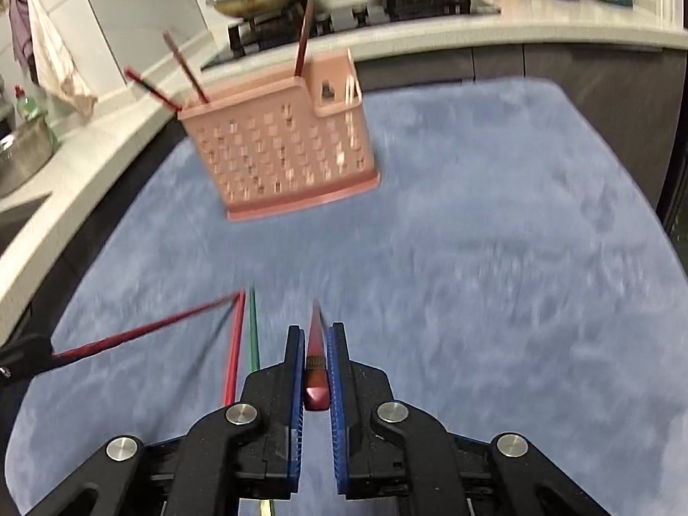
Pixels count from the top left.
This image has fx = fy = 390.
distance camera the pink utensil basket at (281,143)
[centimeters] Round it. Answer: about 38 cm
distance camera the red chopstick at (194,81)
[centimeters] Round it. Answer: about 39 cm
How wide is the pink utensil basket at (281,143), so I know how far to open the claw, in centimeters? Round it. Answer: about 18 cm
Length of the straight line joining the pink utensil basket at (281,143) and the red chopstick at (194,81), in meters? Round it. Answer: about 0.13 m
